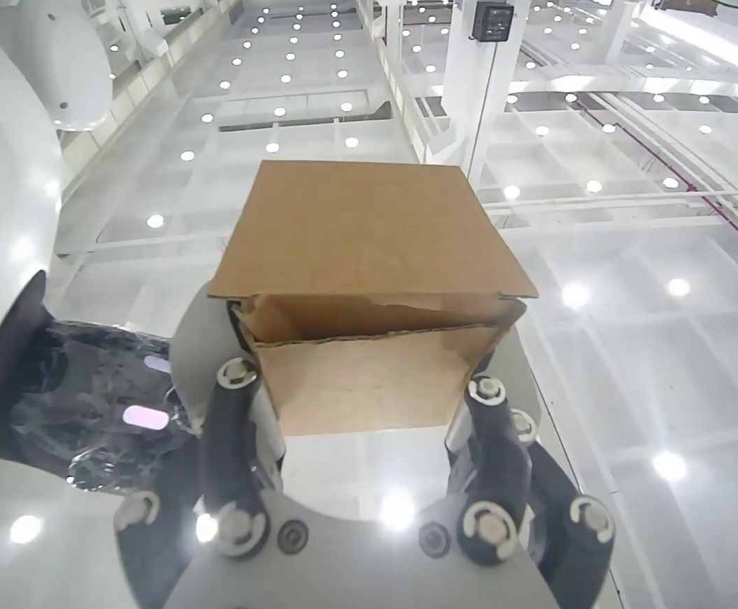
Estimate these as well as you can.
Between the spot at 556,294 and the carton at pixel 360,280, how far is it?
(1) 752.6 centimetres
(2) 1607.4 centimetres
1
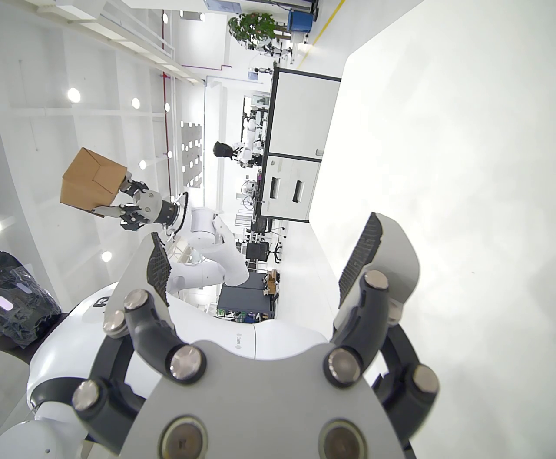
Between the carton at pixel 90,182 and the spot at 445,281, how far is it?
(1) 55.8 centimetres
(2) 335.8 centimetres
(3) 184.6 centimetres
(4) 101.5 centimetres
1
